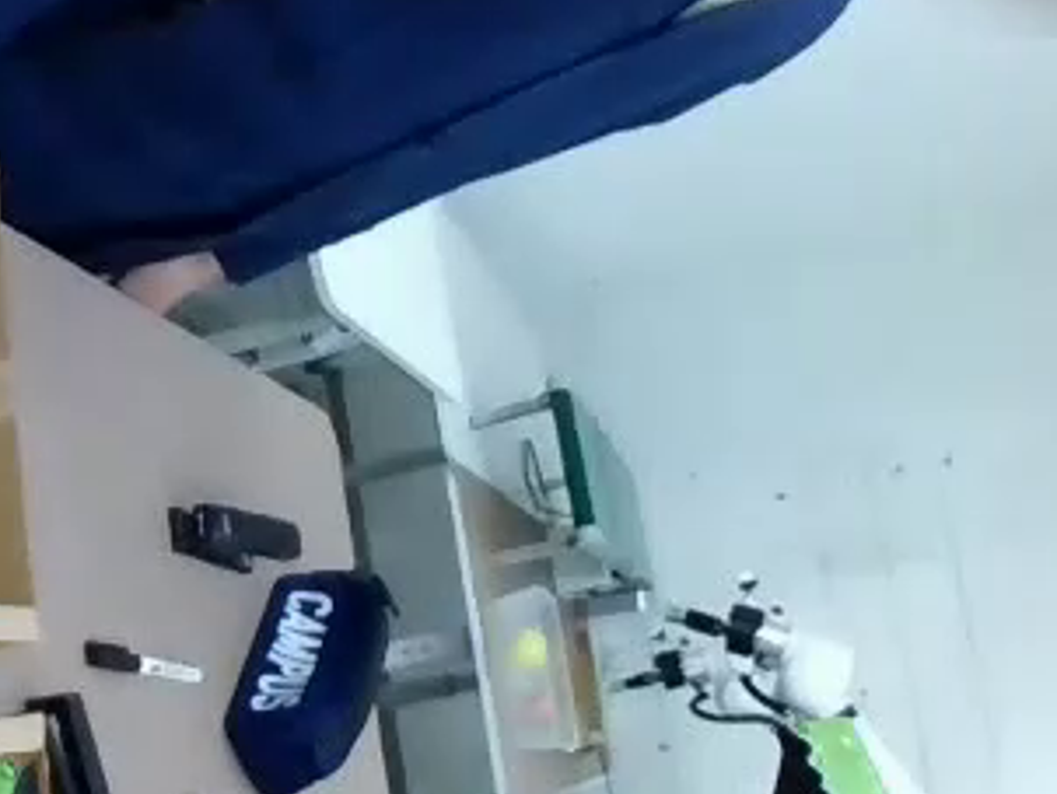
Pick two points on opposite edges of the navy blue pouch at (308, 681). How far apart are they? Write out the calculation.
Physical span ≈ 11.0 cm
Endpoints: (246, 657), (373, 706)
Span in the image = √((373 - 246)² + (706 - 657)²) = 136 px
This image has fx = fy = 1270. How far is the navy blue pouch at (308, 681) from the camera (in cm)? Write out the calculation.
Distance = focal length · physical span / span in the image = 1270 · 11.0 / 136 = 102.7 cm
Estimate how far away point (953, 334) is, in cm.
337.0
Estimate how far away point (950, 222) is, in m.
3.439
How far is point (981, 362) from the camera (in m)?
3.329
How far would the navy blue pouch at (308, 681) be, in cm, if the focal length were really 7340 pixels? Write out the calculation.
Distance = focal length · physical span / span in the image = 7340 · 11.0 / 136 = 593.7 cm
